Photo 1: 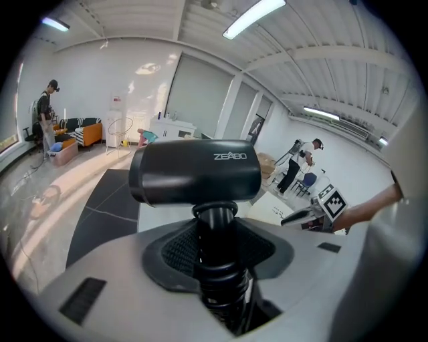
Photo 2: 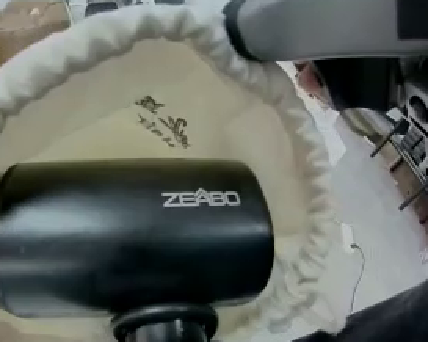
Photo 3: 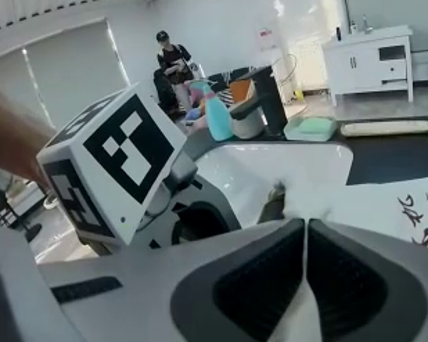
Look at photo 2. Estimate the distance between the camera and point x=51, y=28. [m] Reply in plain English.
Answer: In camera coordinates, point x=51, y=28 has a depth of 1.85 meters.
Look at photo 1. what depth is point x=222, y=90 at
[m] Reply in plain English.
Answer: In camera coordinates, point x=222, y=90 has a depth of 2.43 meters.
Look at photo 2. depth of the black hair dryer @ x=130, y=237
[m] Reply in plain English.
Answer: The black hair dryer @ x=130, y=237 lies at roughly 0.09 meters from the camera.
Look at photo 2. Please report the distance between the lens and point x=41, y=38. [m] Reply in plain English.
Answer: The picture puts point x=41, y=38 at a depth of 1.77 meters.
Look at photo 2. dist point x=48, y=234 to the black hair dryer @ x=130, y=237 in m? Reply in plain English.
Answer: The direct distance between point x=48, y=234 and the black hair dryer @ x=130, y=237 works out to 0.04 meters.
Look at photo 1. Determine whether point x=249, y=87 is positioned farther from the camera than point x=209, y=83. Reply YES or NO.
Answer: YES
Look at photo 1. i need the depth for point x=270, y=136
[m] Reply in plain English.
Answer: The estimated depth of point x=270, y=136 from the camera is 3.64 meters.
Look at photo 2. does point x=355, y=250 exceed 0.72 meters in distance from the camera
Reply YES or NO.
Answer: YES
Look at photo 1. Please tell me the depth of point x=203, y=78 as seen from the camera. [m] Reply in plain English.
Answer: The estimated depth of point x=203, y=78 from the camera is 2.09 meters.
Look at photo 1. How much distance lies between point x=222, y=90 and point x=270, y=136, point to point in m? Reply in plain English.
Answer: The vector from point x=222, y=90 to point x=270, y=136 has a length of 2.51 meters.
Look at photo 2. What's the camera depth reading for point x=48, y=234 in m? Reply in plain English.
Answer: Point x=48, y=234 sits 0.08 meters from the camera.
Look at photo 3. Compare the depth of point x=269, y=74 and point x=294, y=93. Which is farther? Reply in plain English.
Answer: Of the pair point x=269, y=74 and point x=294, y=93, the one farther out is point x=294, y=93.
